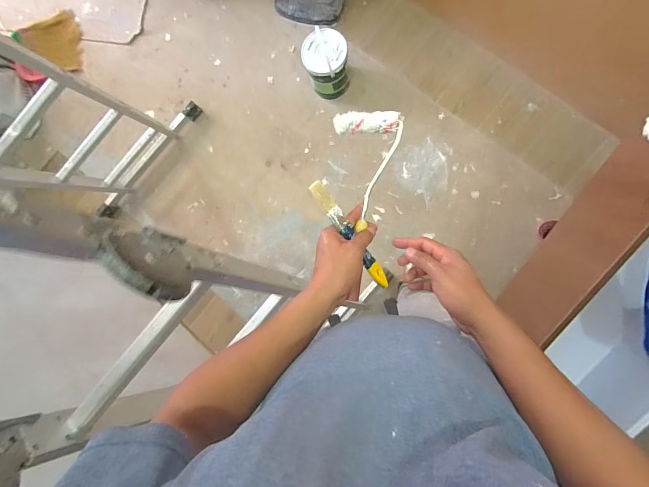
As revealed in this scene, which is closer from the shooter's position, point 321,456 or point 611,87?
point 321,456

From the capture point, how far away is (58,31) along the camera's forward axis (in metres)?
1.70

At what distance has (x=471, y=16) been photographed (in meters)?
1.45

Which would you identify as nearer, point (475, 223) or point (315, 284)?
point (315, 284)

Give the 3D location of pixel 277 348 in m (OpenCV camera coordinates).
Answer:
(-0.056, 0.127, 0.418)

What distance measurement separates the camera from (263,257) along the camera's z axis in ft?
5.04

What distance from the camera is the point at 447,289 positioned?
42.1 centimetres

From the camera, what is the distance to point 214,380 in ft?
1.27

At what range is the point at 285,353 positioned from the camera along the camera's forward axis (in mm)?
424

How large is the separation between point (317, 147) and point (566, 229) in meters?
0.99

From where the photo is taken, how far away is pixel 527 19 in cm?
133.2

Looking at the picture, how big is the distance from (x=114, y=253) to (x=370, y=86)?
1444 millimetres

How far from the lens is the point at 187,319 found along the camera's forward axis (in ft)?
4.83

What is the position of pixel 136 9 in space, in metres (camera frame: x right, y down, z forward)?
(-0.924, -1.150, 1.694)

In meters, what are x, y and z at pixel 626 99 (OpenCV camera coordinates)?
(1.029, -0.491, 1.175)

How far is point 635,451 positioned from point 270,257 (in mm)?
1328

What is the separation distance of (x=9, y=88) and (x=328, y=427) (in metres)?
2.22

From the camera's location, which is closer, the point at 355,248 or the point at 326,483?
the point at 326,483

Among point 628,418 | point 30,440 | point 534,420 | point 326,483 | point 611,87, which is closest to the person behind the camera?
point 326,483

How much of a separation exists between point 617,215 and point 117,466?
0.96 m

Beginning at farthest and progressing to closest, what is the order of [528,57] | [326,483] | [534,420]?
1. [528,57]
2. [534,420]
3. [326,483]

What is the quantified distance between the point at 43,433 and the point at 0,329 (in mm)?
622

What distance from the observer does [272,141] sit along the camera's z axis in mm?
1548
